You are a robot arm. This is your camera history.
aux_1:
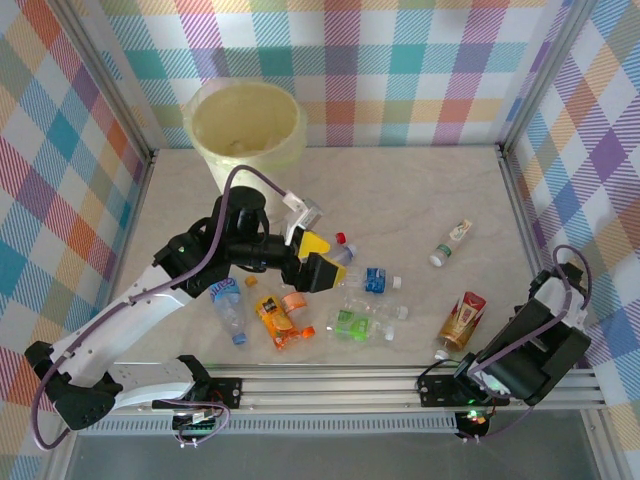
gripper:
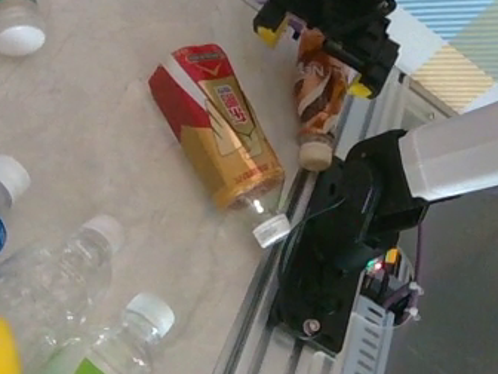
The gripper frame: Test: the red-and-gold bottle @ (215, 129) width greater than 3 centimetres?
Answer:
Yes
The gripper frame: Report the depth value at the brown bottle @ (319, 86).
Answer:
58 centimetres
